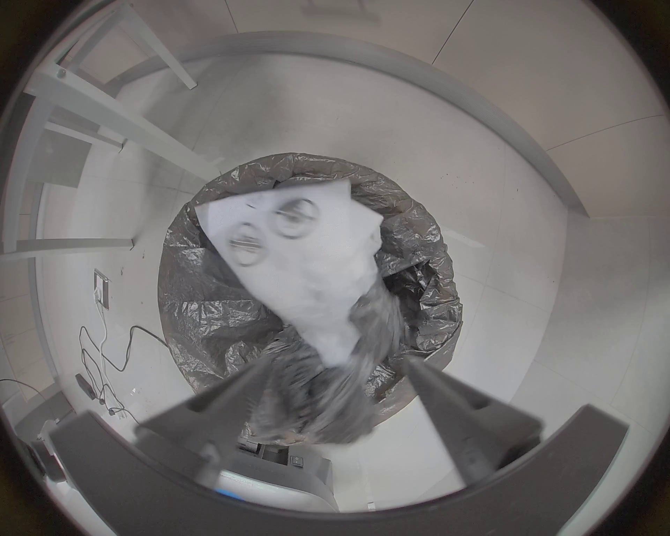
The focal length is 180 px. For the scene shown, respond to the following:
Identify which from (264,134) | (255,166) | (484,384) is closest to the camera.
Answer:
(255,166)

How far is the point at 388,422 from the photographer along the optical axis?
41.1 cm

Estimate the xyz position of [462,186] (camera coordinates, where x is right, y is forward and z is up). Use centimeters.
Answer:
(30.3, 35.4, 19.3)

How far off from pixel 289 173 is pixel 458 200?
41.7 cm

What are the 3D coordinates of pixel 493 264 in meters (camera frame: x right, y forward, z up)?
(0.412, 0.377, 0.009)

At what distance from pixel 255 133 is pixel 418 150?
1.208ft

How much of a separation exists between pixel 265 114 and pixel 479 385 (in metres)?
0.96

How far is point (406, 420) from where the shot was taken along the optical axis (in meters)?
0.41

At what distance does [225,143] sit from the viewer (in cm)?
32.2

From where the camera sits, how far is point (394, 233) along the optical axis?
0.383 ft

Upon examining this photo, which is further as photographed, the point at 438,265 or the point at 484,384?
the point at 484,384

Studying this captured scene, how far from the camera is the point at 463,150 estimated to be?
0.35 m

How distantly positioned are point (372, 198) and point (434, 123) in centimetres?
44.5

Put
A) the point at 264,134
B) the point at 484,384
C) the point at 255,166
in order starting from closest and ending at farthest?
the point at 255,166 → the point at 264,134 → the point at 484,384

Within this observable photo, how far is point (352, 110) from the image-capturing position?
327mm

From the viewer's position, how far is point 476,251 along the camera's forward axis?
0.37 metres

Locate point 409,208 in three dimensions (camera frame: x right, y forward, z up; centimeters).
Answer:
(4.9, 10.9, 3.9)

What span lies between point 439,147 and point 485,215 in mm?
203

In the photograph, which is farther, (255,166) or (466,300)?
(466,300)

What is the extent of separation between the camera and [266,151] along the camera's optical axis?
1.082ft

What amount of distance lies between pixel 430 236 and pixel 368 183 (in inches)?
2.11

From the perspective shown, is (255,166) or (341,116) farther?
(341,116)

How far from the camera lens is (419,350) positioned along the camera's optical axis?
0.422ft
